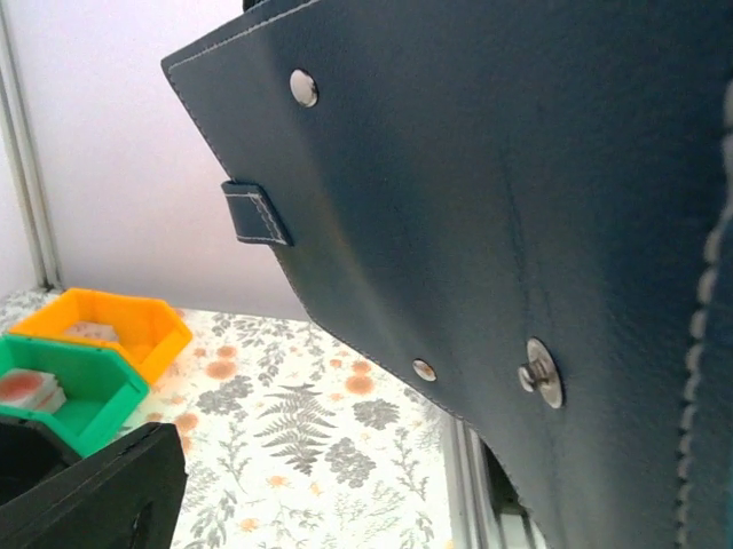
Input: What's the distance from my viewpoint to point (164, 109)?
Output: 76.3 centimeters.
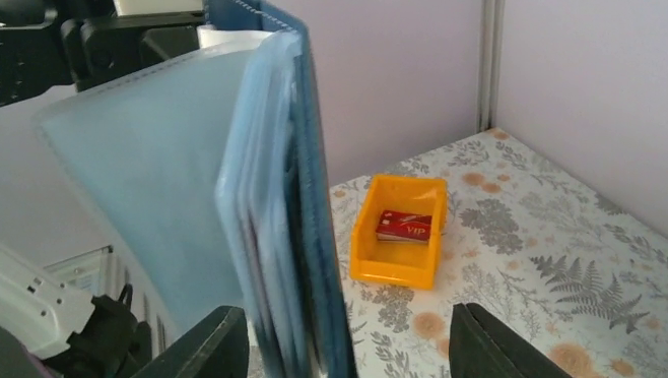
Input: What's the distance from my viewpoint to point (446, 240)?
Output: 70.2 centimeters.
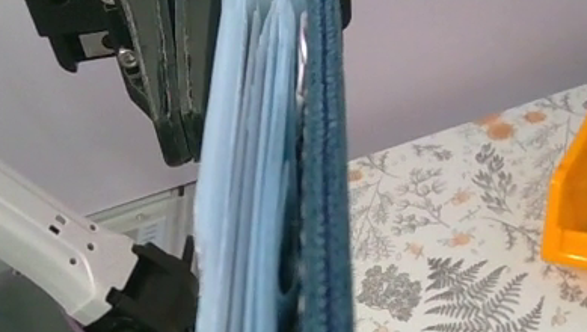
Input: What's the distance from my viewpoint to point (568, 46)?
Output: 75.2 centimeters.
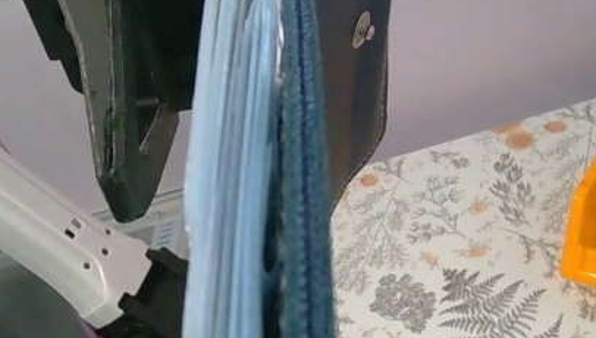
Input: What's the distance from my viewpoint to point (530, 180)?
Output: 64.7 centimeters.
